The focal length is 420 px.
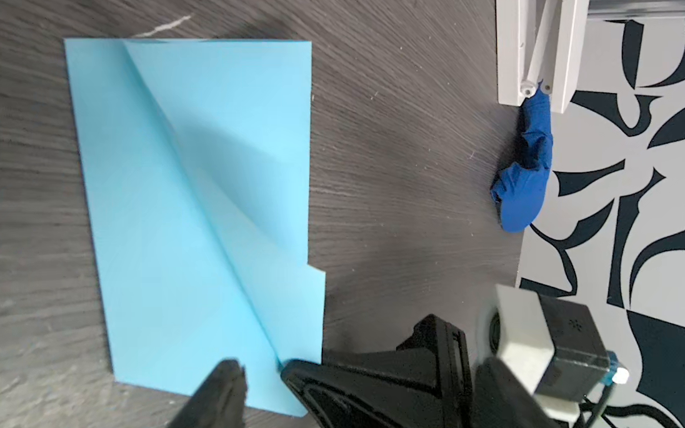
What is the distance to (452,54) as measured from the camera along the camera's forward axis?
13.33 inches

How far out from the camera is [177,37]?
14.4cm

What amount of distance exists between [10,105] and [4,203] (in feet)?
0.082

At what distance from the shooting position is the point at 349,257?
0.879ft

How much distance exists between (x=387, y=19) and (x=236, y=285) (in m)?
0.172

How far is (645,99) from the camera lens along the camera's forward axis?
66.3 cm

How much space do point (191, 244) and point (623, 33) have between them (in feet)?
2.667

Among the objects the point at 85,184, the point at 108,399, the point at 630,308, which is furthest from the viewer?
the point at 630,308

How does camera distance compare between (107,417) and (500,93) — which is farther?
(500,93)

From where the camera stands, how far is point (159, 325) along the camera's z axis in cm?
16.5

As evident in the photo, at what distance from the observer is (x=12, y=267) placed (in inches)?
4.86

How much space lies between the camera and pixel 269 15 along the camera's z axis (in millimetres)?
174

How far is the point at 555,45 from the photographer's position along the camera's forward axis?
1.322 ft

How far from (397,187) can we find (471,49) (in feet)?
0.530

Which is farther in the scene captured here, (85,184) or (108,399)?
(108,399)

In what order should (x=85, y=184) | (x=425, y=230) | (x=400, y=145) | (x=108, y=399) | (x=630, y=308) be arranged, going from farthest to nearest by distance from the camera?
(x=630, y=308) > (x=425, y=230) > (x=400, y=145) > (x=108, y=399) > (x=85, y=184)

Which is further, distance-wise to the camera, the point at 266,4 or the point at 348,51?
the point at 348,51

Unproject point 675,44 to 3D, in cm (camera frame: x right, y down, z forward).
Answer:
(54.8, -26.0, 64.1)

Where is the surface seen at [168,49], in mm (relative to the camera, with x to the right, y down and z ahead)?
(-59, -53, 137)

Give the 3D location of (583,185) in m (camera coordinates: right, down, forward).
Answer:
(0.415, -0.048, 0.711)

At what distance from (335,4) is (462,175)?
243 millimetres

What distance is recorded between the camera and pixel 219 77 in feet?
0.467

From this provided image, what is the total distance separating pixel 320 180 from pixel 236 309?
7.4cm
